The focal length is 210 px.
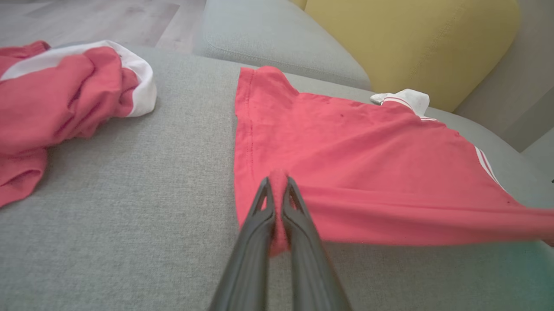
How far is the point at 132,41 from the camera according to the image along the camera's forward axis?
3.730ft

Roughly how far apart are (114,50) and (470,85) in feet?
3.092

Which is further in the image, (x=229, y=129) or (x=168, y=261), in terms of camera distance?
(x=229, y=129)

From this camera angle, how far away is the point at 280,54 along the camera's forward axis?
58.4cm

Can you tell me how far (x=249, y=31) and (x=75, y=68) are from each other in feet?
1.743

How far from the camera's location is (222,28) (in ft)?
1.926

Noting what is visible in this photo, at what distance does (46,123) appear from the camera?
142mm

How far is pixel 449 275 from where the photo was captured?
0.203 metres

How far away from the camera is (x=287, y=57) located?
1.932 feet

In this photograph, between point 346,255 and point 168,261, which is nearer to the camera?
point 168,261

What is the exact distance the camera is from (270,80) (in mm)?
285

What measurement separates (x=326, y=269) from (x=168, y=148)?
0.193 m

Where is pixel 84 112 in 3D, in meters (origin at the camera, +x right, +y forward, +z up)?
(-0.152, 0.161, 0.041)

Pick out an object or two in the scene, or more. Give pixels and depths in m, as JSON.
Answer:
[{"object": "yellow cushion", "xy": [411, 39], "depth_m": 0.618}, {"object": "grey cushion", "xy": [268, 39], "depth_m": 0.601}]

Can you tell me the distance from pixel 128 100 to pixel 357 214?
232mm

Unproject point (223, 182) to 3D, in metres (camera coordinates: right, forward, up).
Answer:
(-0.049, 0.196, -0.016)

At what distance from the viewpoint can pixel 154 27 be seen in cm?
135.5

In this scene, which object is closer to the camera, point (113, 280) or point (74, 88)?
point (113, 280)
